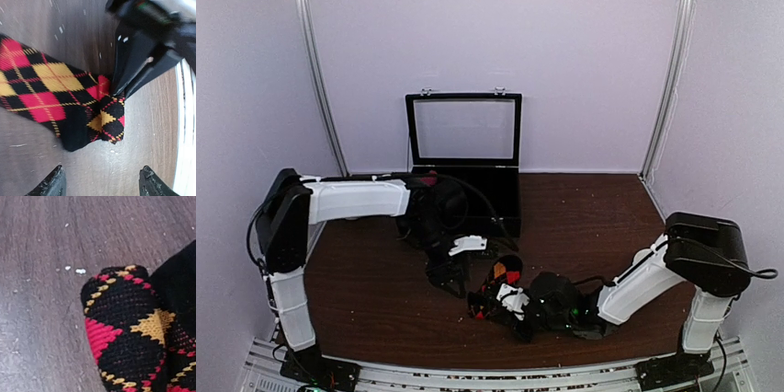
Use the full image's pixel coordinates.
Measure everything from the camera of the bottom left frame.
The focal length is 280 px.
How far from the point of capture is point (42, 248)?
0.15 metres

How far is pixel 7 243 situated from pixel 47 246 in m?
0.03

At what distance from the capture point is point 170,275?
0.424ft

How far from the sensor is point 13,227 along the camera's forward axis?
6.17 inches

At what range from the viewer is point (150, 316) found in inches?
3.77

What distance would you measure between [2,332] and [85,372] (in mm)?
44

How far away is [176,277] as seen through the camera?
5.07 inches

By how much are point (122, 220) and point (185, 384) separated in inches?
3.74

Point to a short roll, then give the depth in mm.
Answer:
(142, 326), 93 mm

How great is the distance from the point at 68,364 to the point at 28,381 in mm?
20

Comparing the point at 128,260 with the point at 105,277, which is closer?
the point at 105,277

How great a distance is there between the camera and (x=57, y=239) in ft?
0.49

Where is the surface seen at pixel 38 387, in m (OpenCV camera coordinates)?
(-0.026, 0.041, 0.116)

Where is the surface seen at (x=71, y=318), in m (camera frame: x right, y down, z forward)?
(-0.012, 0.011, 0.130)

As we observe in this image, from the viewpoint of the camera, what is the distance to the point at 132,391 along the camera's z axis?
85 mm

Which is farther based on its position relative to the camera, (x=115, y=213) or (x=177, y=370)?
(x=115, y=213)

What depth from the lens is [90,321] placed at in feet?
0.33

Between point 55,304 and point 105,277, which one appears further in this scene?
point 55,304
